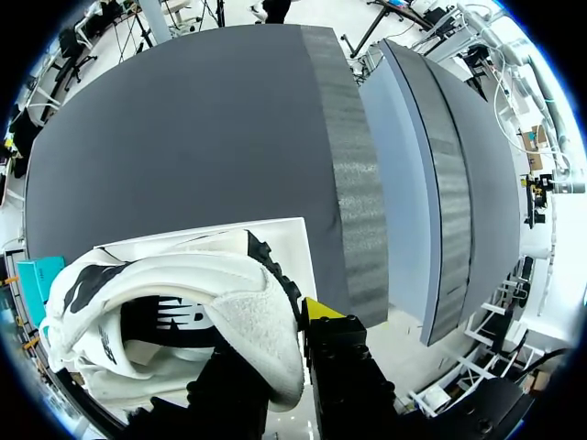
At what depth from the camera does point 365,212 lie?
16.76 inches

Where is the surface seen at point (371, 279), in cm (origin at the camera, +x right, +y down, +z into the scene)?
(19.7, 13.4, 43.7)

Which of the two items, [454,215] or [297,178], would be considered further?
[454,215]

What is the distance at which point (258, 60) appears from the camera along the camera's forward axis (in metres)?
0.379

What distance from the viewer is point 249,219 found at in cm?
38.6

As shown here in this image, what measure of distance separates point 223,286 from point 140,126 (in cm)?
52.1

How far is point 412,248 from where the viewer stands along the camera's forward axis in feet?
2.101

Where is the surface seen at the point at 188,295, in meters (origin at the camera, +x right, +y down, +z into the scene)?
(-0.046, 0.031, 0.073)

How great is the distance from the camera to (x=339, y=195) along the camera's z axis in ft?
1.362

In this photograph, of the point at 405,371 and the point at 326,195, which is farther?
the point at 405,371

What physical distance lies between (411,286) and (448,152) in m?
0.540

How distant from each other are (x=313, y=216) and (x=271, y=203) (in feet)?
0.296

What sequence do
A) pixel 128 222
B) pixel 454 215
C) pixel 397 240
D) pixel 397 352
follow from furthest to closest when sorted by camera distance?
pixel 397 352, pixel 397 240, pixel 454 215, pixel 128 222

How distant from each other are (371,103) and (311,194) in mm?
681

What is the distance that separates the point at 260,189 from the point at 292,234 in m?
0.172

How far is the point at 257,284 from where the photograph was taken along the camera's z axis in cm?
8.5

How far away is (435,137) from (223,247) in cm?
71.9

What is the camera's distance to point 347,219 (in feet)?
1.374

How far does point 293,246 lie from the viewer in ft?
0.822

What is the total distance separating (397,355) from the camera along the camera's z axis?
4.686 feet

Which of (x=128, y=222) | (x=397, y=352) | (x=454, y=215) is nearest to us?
(x=128, y=222)

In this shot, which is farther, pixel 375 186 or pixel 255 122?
pixel 375 186

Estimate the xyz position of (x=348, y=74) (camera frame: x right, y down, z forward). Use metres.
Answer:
(0.166, -0.437, 0.421)
